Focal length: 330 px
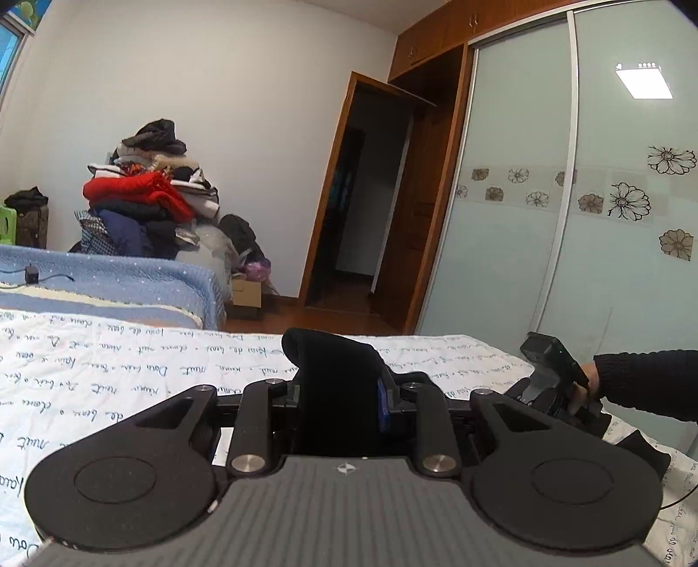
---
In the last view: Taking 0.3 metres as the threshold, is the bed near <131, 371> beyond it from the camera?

Yes

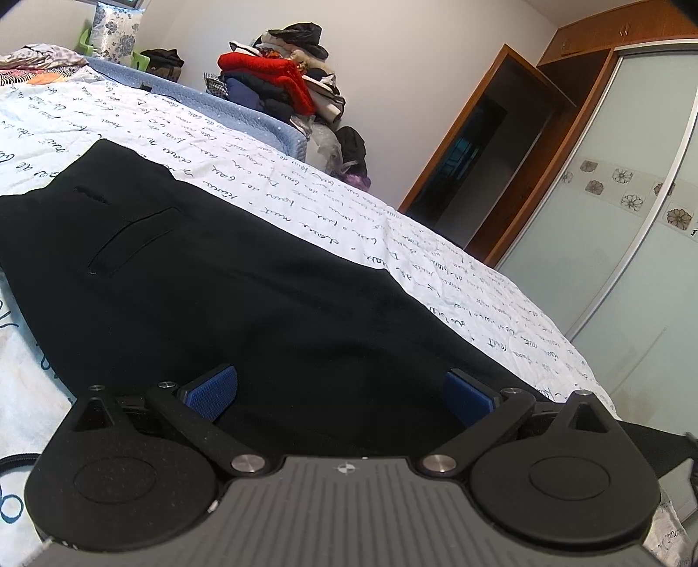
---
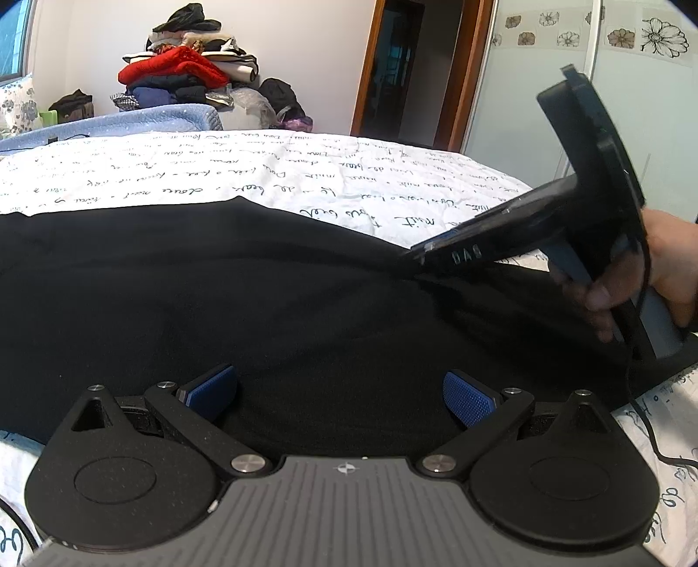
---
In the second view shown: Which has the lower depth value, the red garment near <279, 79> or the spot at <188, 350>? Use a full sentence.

Comparing the red garment near <279, 79> with the spot at <188, 350>, the nearer to the camera is the spot at <188, 350>.

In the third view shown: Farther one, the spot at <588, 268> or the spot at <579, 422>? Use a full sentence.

Between the spot at <588, 268> and the spot at <579, 422>, the object deeper in the scene is the spot at <588, 268>.

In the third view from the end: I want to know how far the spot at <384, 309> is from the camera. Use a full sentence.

The photo places the spot at <384, 309> at a depth of 2.91 metres.

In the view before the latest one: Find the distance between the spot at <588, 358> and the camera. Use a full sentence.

Seen from the camera, the spot at <588, 358> lies at a depth of 0.82 metres.

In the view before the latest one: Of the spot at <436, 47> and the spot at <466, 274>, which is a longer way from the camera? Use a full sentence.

Out of the spot at <436, 47> and the spot at <466, 274>, the one further from the camera is the spot at <436, 47>.

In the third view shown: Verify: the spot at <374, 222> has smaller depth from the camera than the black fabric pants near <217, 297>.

No

